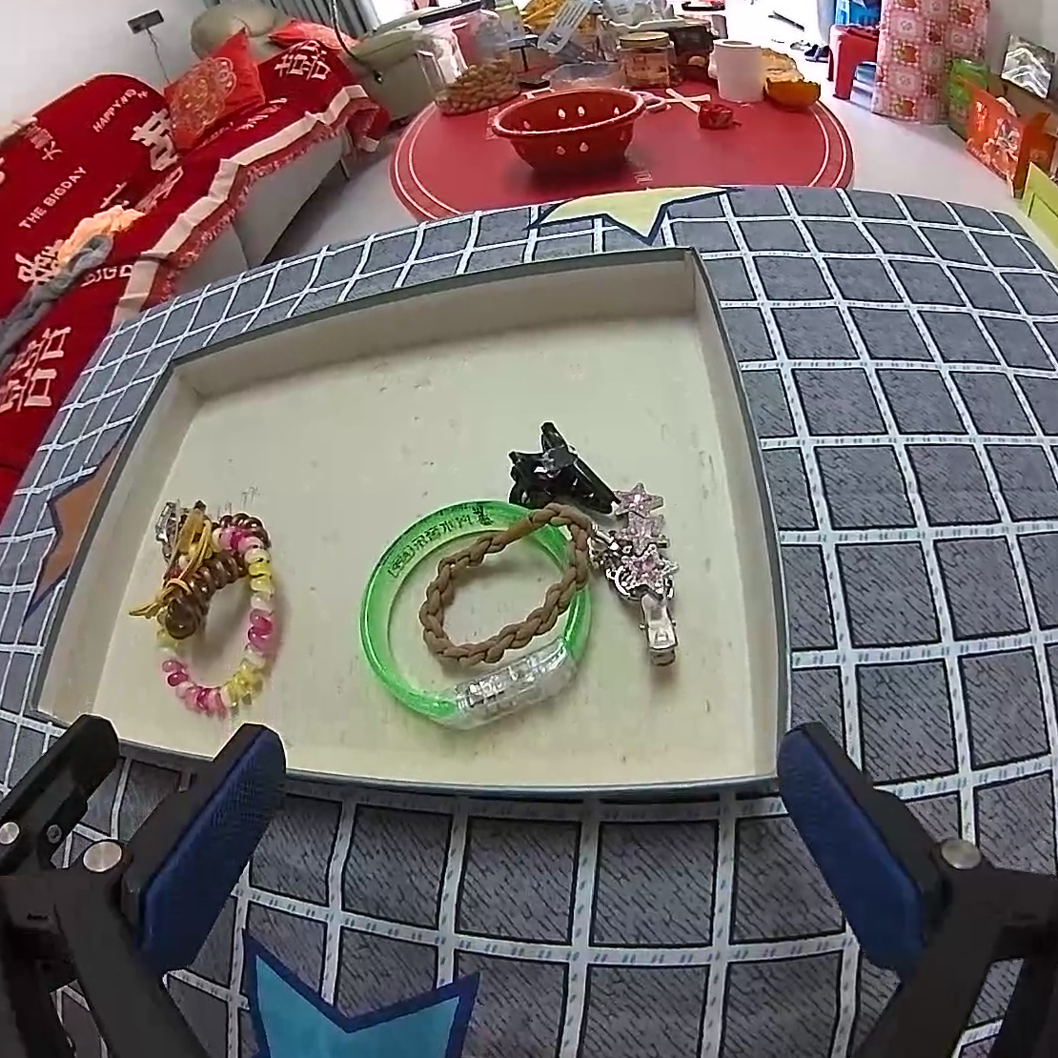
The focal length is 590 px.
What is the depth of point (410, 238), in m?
0.341
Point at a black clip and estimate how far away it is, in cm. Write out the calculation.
Location: (547, 478)
Edges: (530, 508), (584, 462)
Size in the image = √((584 - 530)² + (508 - 462)²) = 71 px
Real size ≈ 2.3 cm
Depth = focal length × real size / size in the image = 590 × 2.3 / 71 = 19.1 cm
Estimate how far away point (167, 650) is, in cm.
20.4
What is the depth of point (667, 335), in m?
0.238
